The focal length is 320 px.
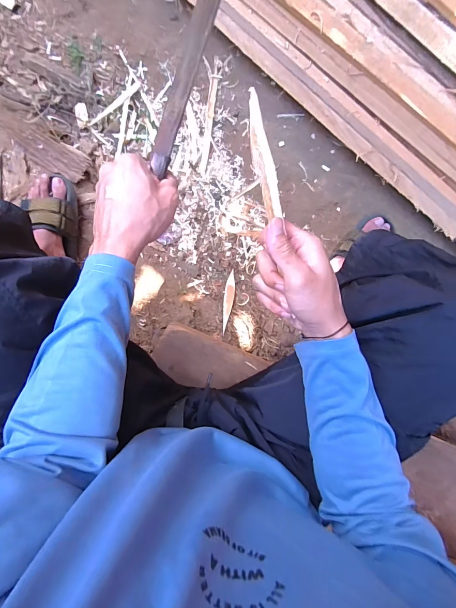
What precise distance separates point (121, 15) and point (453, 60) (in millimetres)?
729

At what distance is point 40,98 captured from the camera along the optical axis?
30.29 inches

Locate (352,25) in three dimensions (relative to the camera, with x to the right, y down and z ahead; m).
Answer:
(0.208, -0.463, 0.534)

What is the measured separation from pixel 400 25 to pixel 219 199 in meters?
0.457

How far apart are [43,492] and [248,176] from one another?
2.414ft

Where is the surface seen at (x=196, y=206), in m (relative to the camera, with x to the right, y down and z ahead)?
(-0.081, -0.249, 0.815)

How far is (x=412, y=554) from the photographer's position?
29.5 centimetres

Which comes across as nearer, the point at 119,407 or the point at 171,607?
the point at 171,607

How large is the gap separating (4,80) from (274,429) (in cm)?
99.3

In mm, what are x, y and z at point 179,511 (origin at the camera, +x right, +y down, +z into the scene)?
(-39, 164, 254)

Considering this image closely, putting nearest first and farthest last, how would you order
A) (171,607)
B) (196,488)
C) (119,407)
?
1. (171,607)
2. (196,488)
3. (119,407)

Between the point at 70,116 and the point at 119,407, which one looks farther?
the point at 70,116

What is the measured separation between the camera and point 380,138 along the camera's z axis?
59.9 cm

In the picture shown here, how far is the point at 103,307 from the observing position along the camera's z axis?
0.301 metres

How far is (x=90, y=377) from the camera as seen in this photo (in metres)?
0.298

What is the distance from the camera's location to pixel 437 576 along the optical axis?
0.269m

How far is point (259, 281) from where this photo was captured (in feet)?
1.153

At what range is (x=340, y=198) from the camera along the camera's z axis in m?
0.759

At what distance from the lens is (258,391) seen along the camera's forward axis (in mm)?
477

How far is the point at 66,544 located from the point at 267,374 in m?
0.359

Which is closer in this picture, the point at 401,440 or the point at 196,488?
the point at 196,488

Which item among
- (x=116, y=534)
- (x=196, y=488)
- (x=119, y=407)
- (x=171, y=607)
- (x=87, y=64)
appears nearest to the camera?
(x=171, y=607)

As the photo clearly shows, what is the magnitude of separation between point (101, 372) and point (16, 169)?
2.099ft
